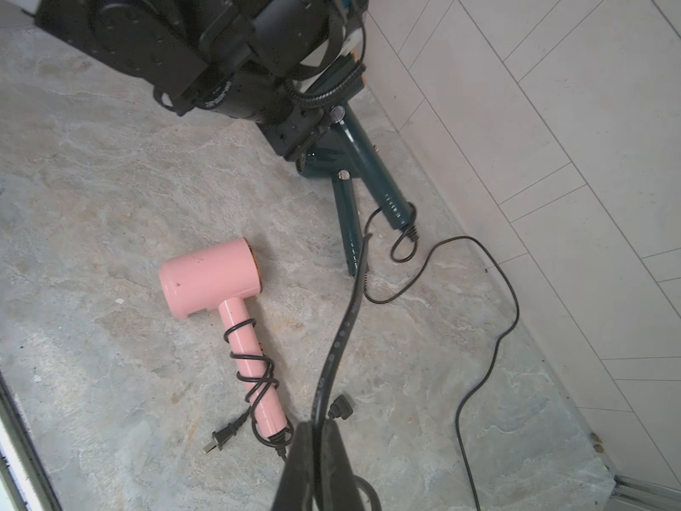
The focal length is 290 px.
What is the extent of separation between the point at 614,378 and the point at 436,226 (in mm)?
389

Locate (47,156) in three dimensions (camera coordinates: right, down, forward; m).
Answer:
(-0.407, -0.128, 0.367)

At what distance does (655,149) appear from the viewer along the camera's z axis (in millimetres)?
399

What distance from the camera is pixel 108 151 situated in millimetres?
399

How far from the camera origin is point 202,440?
1.090 feet

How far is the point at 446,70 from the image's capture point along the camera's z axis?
0.542 m

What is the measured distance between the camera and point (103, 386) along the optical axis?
31.1 centimetres

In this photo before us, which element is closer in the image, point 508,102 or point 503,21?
point 503,21

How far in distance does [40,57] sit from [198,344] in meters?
0.473

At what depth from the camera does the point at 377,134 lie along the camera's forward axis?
2.017ft

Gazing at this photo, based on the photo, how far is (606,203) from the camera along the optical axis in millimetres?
454

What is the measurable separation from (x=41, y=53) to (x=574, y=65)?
755 mm

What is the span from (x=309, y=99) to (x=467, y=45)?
362 millimetres

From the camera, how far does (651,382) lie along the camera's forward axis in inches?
19.81

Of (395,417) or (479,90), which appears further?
(479,90)

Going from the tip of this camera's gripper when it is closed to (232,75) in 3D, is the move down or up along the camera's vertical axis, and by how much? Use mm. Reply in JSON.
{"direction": "up", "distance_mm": 181}

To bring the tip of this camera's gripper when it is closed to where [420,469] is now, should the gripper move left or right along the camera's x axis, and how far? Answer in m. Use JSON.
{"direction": "right", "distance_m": 0.126}

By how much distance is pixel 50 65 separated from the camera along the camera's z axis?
40.8 cm

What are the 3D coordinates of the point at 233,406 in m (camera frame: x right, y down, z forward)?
(-0.143, 0.187, 0.357)

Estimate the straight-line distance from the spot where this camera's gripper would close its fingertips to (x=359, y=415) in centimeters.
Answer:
36.7

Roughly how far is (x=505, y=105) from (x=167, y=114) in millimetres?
545

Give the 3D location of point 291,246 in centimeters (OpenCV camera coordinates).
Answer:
(-8.2, -1.1, 46.2)

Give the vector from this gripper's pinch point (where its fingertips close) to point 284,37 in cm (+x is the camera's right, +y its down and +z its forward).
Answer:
(-3.2, -19.5, 11.1)

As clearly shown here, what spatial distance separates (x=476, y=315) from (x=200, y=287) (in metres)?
0.487

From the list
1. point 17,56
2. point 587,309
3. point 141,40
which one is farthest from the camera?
point 587,309

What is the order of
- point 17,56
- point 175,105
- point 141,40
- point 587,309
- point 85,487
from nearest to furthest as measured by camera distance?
point 141,40 → point 175,105 → point 85,487 → point 17,56 → point 587,309
